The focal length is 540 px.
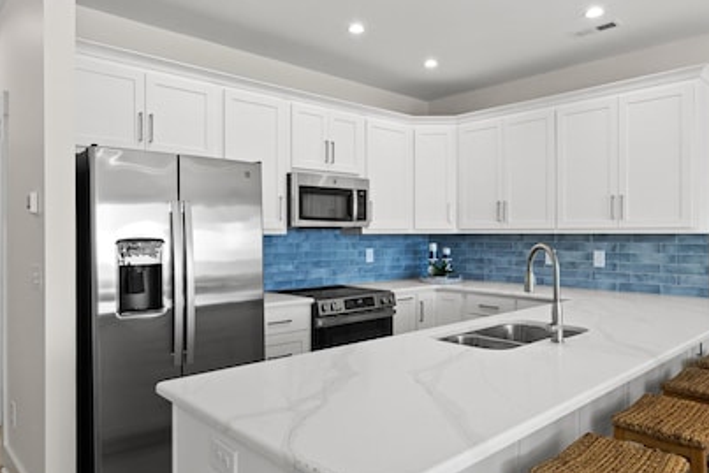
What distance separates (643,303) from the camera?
125 inches

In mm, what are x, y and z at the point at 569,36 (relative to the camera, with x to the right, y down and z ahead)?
(1418, -1326, 3486)

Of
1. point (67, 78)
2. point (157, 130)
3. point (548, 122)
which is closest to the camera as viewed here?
point (67, 78)

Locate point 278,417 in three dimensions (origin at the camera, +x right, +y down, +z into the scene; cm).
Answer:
(-18, 42, 126)

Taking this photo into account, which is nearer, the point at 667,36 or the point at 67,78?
the point at 67,78

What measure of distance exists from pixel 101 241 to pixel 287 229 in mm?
1501

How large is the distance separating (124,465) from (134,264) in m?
0.90

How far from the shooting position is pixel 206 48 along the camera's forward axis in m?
3.67

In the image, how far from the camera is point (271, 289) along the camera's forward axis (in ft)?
13.0

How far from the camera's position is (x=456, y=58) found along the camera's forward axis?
3.96 meters

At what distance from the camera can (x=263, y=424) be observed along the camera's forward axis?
4.00 ft

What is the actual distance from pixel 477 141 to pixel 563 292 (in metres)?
1.37

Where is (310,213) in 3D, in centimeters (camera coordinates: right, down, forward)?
(-31, -16, 374)

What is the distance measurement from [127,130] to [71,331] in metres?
1.18

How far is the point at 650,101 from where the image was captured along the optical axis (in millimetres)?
3366

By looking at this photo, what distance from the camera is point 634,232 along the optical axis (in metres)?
3.60

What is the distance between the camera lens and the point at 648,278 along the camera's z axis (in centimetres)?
371

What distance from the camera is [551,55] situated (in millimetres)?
3866

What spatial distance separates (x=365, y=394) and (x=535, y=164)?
119 inches

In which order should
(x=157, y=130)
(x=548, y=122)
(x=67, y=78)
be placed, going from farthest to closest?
(x=548, y=122)
(x=157, y=130)
(x=67, y=78)

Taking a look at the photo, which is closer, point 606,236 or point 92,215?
point 92,215

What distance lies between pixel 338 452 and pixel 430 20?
2862 mm

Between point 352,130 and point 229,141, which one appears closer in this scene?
point 229,141
